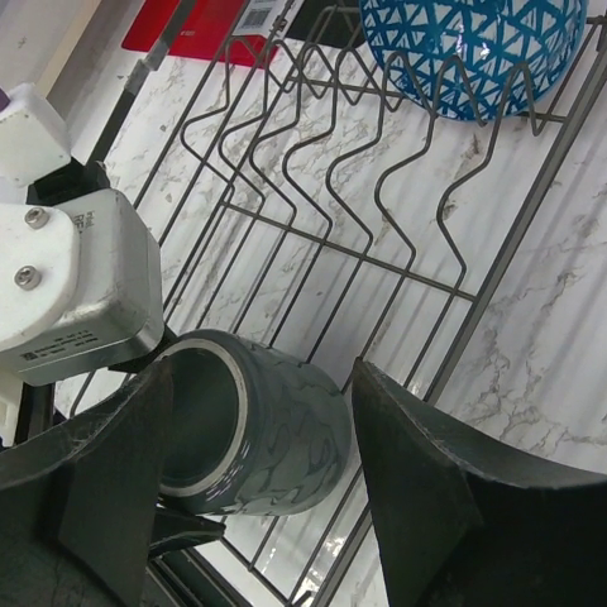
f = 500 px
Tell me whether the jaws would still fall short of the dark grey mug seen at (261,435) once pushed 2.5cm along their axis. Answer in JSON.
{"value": false}
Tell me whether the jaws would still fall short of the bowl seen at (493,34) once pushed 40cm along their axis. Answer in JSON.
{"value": false}
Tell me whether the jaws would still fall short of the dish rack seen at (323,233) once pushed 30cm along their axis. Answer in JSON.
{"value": false}
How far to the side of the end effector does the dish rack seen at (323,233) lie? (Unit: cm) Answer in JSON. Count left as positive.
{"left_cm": -4.2}
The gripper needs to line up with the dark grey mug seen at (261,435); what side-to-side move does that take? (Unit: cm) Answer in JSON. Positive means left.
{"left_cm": 0.1}
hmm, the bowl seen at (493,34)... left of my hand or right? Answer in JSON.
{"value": "right"}
